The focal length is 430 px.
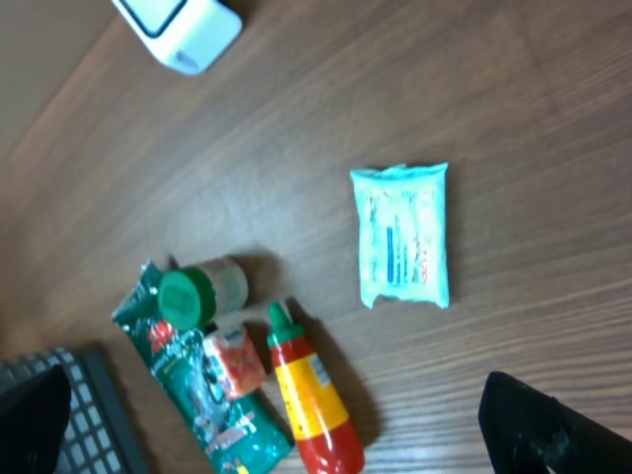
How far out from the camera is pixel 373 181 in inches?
14.99

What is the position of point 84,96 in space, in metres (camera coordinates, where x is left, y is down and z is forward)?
(0.340, -0.206, 0.594)

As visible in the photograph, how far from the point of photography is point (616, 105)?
12.40 inches

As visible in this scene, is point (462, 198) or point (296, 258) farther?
point (296, 258)

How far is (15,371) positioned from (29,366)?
0.068 feet

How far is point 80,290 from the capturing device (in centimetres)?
66.1

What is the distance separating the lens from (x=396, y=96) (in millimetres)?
384

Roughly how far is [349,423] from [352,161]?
0.832 feet

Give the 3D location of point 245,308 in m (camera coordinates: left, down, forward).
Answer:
(0.084, 0.085, 0.498)

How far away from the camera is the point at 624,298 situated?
1.076 feet

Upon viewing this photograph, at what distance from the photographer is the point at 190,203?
1.703ft

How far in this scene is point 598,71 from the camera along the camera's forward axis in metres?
0.317

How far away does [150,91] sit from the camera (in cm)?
52.7

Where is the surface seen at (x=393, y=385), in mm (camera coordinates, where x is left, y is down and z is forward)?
(-73, 144, 422)

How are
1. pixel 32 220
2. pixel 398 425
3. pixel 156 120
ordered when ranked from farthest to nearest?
pixel 32 220, pixel 156 120, pixel 398 425

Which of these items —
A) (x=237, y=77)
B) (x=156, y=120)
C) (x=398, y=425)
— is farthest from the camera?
(x=156, y=120)

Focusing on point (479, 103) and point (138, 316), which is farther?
point (138, 316)

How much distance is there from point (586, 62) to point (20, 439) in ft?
1.255

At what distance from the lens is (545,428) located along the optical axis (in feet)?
0.253

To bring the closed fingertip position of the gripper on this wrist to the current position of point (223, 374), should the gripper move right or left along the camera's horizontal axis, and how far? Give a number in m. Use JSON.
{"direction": "left", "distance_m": 0.092}

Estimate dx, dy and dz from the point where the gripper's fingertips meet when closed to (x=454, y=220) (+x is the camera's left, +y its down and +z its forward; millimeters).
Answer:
(-126, -49, 281)

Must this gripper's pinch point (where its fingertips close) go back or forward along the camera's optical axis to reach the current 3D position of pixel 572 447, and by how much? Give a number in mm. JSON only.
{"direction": "back", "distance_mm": 24}

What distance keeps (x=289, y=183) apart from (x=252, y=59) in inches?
5.47

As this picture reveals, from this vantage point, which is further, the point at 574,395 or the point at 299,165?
the point at 299,165

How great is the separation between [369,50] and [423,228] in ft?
0.552

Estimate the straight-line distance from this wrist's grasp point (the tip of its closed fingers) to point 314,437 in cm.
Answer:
34.9

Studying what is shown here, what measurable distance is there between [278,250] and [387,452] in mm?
232
